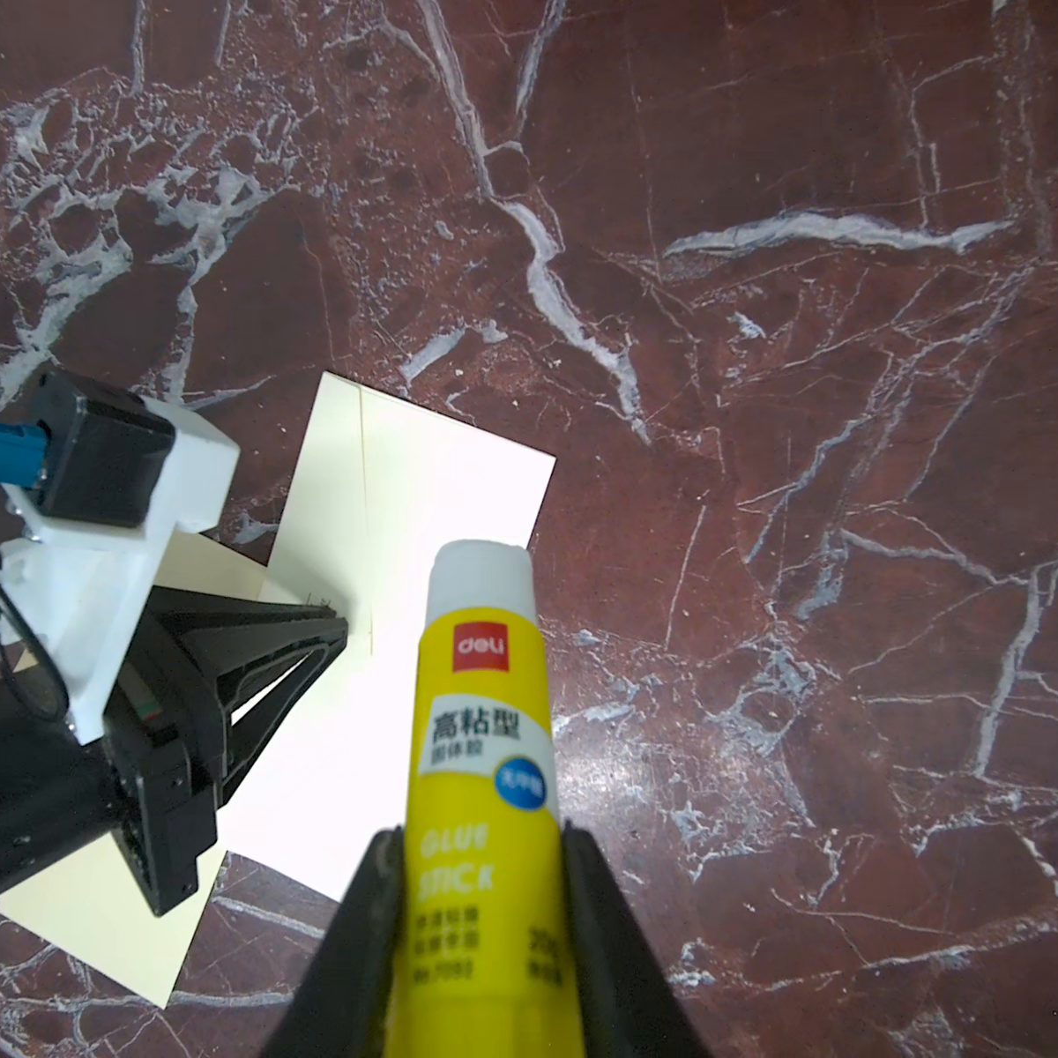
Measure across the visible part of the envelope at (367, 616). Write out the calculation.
True span ≈ 22.1 cm
Endpoints: (276, 870), (441, 415)
Span in pixels = √((441 − 276)² + (870 − 415)²) = 484 px
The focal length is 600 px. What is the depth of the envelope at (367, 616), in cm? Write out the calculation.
Depth = focal length × true span / span in pixels = 600 × 22.1 / 484 = 27.4 cm
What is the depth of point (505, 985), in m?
0.067
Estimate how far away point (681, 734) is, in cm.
26.3
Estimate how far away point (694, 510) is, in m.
0.256
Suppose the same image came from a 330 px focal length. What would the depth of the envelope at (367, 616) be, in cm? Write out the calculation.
Depth = focal length × true span / span in pixels = 330 × 22.1 / 484 = 15.1 cm
